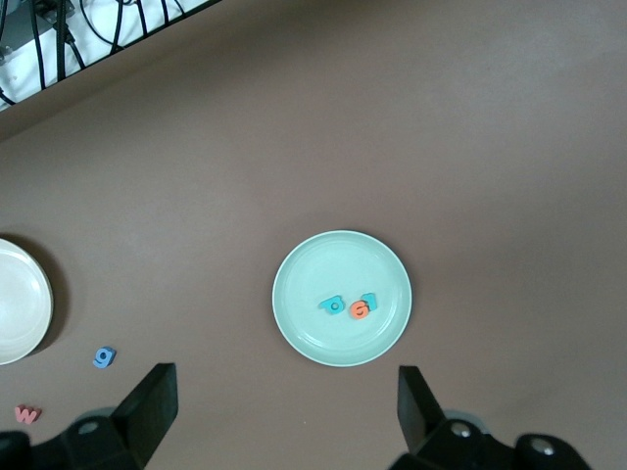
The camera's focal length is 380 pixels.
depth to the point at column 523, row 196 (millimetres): 544
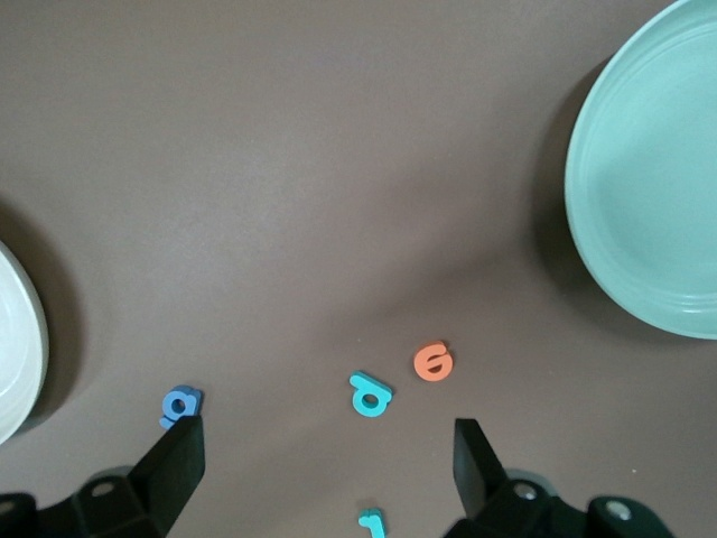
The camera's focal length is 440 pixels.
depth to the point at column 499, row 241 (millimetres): 279
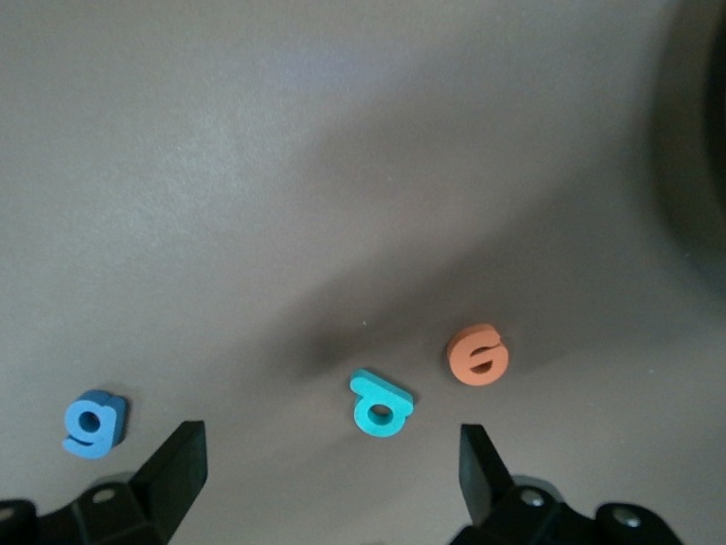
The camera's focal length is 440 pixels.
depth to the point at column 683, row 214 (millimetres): 178
